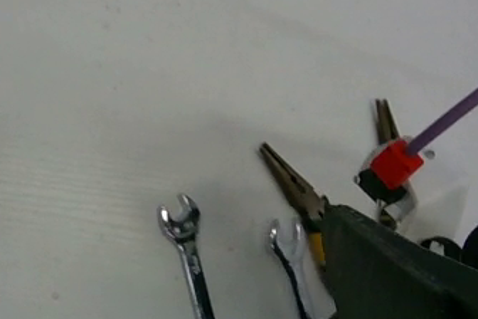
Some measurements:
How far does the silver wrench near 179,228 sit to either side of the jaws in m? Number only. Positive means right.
+0.009
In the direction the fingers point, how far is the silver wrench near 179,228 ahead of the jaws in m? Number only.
0.123
